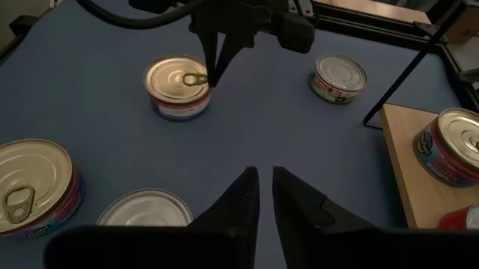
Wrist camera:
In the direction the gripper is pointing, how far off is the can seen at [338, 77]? 0.282 metres
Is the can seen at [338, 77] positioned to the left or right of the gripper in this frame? right
